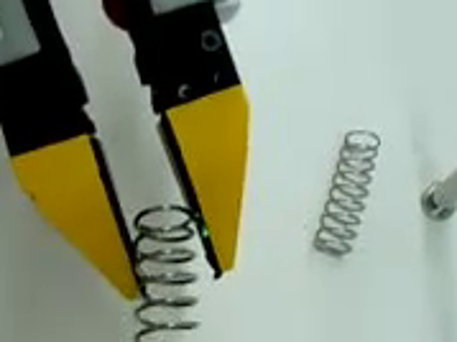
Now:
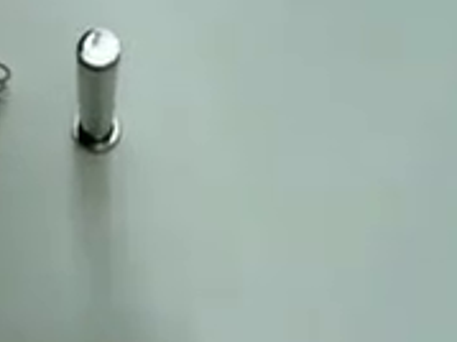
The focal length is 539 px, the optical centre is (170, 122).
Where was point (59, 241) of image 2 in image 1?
[410, 288]
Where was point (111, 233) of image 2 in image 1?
[446, 284]
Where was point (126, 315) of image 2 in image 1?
out of view
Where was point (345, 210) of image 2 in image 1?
out of view
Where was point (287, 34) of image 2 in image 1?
out of view
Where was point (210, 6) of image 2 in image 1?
out of view
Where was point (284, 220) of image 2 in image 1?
out of view
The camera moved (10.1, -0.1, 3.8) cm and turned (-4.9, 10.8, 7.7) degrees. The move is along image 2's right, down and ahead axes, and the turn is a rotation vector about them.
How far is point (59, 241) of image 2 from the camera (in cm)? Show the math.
Match in image 1: (410, 288)
Lens distortion: too large to triangulate
Depth by eye ≈ 17.4 cm
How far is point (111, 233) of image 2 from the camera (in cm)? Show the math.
Match in image 1: (446, 284)
Lens distortion: too large to triangulate
Depth by eye ≈ 17.8 cm
